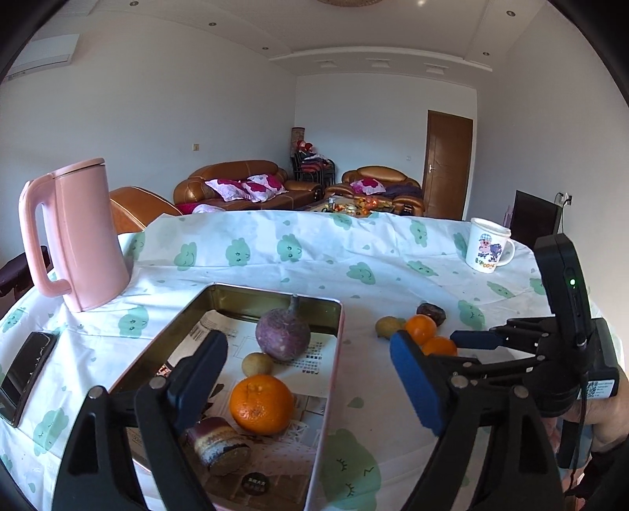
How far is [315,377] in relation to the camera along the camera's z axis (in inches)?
7.89

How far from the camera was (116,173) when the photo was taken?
1.625 metres

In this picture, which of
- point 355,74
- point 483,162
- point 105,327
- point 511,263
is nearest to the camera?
point 105,327

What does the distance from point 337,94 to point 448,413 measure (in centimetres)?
503.7

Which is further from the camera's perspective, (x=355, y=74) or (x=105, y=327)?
(x=355, y=74)

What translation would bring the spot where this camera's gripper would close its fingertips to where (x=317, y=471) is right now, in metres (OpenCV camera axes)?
(0.005, 0.069, -0.040)

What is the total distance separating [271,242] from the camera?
0.432 metres

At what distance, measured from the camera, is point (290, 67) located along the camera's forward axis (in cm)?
332.7

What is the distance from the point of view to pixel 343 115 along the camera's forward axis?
387.0 centimetres

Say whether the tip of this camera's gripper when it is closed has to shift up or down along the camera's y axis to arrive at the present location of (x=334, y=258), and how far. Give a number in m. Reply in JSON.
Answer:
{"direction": "up", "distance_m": 0.055}

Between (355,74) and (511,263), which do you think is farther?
(355,74)

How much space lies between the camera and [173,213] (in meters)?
1.116

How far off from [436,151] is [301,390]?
4.606 m

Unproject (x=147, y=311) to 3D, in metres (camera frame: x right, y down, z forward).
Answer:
(-0.207, 0.055, 0.257)

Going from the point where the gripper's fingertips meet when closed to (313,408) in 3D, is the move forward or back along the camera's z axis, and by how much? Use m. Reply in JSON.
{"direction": "forward", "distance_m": 0.041}

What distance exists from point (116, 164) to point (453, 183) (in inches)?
194.51

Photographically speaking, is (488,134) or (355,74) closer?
(488,134)

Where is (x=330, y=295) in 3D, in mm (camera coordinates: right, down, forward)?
(30, 35, 325)

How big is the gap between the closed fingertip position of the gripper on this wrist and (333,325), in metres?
0.123

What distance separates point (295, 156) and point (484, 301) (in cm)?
436.1

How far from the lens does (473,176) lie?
10.985 ft

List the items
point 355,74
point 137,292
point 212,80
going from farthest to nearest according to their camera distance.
1. point 355,74
2. point 212,80
3. point 137,292

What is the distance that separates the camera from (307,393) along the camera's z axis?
0.185 metres

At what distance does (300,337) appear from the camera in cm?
20.2

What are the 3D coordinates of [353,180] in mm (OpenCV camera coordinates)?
(791, -1529, 3898)

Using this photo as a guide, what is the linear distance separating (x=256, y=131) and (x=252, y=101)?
1.736 feet

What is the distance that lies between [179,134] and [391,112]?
139.36 inches
